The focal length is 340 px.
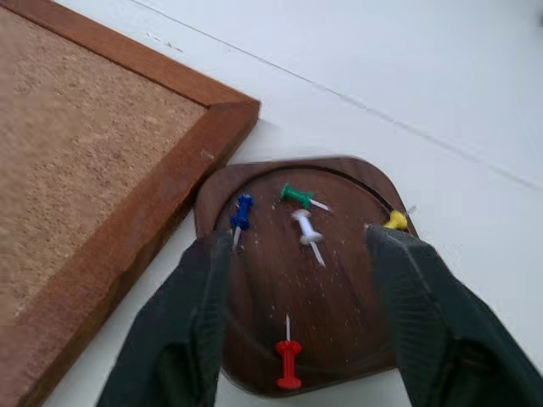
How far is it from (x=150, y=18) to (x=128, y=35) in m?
0.021

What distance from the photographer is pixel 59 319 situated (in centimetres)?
9.6

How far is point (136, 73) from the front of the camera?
0.511 ft

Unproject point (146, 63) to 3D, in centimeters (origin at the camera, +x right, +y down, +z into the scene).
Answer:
(-5.7, -6.8, 15.8)

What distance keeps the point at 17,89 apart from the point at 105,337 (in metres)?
0.118

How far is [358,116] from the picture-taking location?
189 mm

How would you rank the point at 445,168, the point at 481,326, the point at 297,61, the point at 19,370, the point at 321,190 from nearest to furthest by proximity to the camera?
the point at 481,326
the point at 19,370
the point at 321,190
the point at 445,168
the point at 297,61

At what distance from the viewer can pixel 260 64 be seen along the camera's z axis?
196 millimetres

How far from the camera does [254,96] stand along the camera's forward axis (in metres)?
0.181

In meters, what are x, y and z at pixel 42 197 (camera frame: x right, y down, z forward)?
(-0.081, -0.003, 0.120)

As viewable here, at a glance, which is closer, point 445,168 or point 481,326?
point 481,326

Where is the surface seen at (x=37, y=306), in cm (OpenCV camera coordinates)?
(-6.7, 3.0, 9.7)

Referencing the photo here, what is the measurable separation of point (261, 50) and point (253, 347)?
0.171 meters

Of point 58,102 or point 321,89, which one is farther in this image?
point 321,89

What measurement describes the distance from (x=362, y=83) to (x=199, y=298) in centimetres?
18.4

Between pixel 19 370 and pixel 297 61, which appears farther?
pixel 297 61

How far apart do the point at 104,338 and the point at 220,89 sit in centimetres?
11.3

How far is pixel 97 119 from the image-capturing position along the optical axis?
14.2cm

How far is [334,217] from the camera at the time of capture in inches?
5.36

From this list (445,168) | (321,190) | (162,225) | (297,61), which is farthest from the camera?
(297,61)

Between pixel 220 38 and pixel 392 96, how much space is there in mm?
112

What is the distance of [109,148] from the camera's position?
5.24 inches

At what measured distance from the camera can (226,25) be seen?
0.685 ft
